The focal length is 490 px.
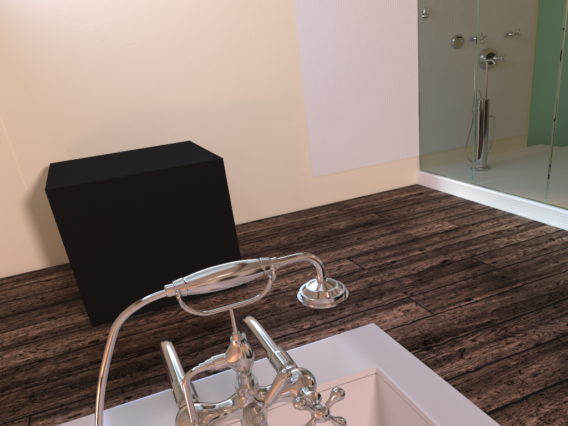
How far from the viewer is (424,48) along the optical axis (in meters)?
4.01

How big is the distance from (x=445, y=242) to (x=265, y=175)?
1.49m

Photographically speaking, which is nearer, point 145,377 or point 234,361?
point 234,361

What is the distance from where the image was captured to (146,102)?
3.40m

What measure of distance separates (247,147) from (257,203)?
462 millimetres

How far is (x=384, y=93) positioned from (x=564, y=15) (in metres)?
1.47

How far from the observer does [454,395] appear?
888 mm

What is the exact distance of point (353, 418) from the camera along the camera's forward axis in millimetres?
994

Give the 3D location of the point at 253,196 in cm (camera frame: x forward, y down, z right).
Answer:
(392, -29, -24)

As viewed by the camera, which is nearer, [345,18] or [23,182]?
[23,182]

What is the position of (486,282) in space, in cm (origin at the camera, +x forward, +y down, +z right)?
(262, 27, 108)

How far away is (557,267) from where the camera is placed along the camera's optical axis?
270cm

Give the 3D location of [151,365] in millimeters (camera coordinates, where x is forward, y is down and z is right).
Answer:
(2241, 605, -603)

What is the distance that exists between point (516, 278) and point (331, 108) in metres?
2.01

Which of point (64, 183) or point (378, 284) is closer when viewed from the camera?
point (64, 183)

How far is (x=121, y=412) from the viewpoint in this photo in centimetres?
94

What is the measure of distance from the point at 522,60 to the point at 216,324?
255 cm

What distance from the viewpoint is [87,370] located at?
7.39 feet

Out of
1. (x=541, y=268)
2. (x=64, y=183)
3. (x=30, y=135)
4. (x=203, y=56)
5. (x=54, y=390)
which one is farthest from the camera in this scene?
(x=203, y=56)

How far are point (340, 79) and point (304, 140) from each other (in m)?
0.56

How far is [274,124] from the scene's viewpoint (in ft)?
12.5

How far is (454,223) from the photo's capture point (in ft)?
11.4

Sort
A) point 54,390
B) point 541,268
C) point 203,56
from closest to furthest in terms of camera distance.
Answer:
point 54,390 < point 541,268 < point 203,56
